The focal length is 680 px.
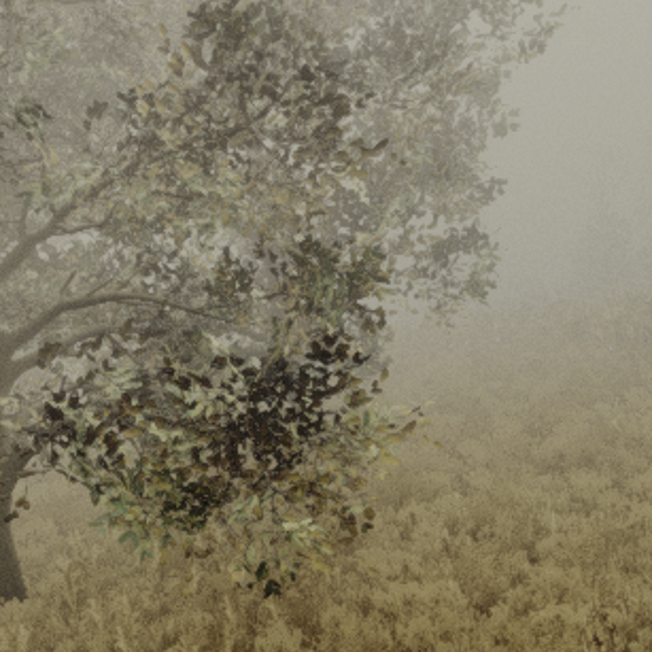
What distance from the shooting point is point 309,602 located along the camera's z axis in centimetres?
672

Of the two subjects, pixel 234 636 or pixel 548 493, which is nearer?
pixel 234 636

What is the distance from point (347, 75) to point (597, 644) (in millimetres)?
7047

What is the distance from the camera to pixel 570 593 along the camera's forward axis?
6.08m

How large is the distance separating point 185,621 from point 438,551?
315 cm

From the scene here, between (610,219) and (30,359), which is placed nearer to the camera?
(30,359)

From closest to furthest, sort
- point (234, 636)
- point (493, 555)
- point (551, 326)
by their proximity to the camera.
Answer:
point (234, 636)
point (493, 555)
point (551, 326)

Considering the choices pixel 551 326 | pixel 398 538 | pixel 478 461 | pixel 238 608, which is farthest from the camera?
pixel 551 326

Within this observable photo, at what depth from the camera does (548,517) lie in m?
8.81

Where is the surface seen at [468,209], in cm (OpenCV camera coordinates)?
(279, -240, 1528)

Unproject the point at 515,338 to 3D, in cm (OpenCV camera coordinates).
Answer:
(720, 62, 2942)

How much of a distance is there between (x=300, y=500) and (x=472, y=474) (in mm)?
5823

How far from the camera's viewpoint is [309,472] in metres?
6.23

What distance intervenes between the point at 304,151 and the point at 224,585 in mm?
4519

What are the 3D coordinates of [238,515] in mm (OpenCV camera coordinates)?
(-810, 1695, 5945)

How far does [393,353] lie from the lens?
107ft

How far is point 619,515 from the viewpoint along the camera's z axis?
894 cm

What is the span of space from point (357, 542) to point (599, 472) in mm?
4232

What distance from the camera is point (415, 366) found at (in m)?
25.7

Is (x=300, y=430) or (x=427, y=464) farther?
(x=427, y=464)

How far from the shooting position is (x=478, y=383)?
2000 centimetres

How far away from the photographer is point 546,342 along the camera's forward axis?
89.7 feet
